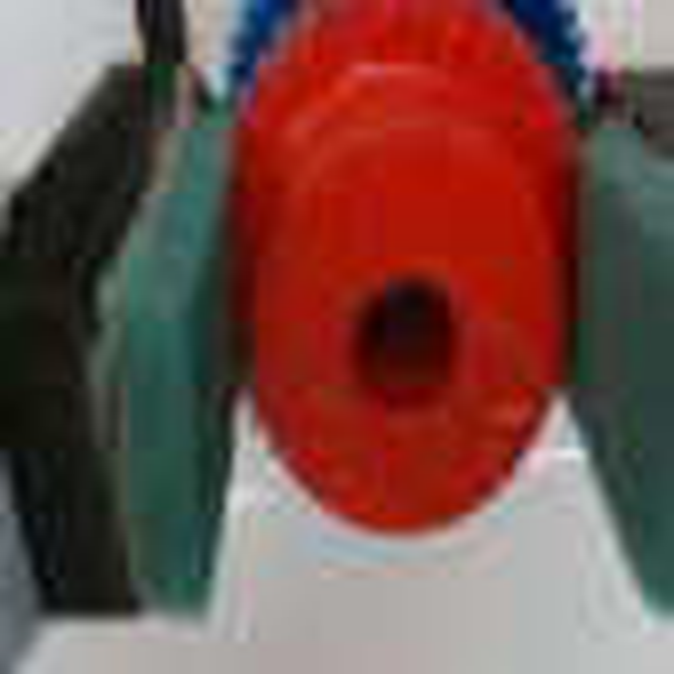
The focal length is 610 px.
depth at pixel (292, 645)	41.2 centimeters
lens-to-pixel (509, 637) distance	38.4 centimeters
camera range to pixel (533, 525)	36.1 centimeters
